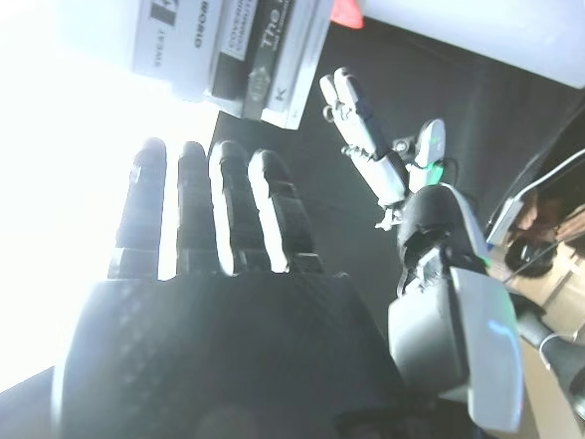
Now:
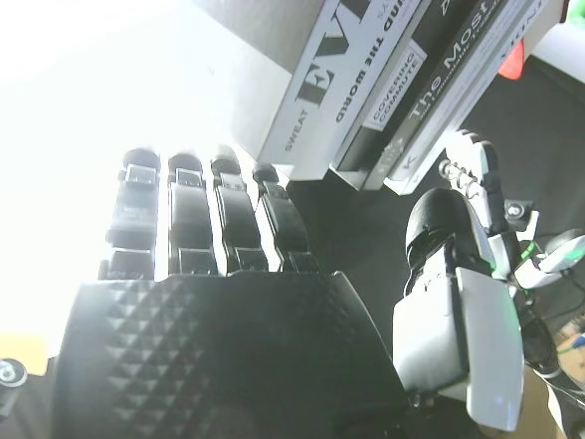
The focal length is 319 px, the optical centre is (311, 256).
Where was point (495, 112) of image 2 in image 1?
[377, 81]
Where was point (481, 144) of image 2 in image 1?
[346, 77]
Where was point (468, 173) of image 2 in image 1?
[343, 110]
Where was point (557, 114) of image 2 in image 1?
[427, 72]
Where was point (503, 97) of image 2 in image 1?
[380, 66]
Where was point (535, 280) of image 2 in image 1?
[421, 185]
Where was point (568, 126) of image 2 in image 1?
[438, 80]
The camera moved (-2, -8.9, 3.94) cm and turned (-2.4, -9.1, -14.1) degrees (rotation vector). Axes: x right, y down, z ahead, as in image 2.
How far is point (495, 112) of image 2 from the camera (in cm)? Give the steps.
In image 1: (377, 81)
Lens distortion: too large to triangulate
Depth ≈ 72.3 cm
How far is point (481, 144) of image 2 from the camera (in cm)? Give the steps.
In image 1: (346, 77)
Lens distortion: small
Corrected for the turn = (346, 77) rotated by (2.4, 9.1, 14.1) degrees = (448, 72)
Disparity in y = 72 − 144 = -72 px
Pixels from centre = 72 − 256 = -184 px
Depth = (focal length × move down − pixels from centre × move ahead) ÷ disparity = (319 × (-8.9) − (-184) × 3.94) ÷ (-72) = (-2839.1 − (-724.96)) ÷ (-72) = -2114.14 ÷ (-72) = 29.4 cm
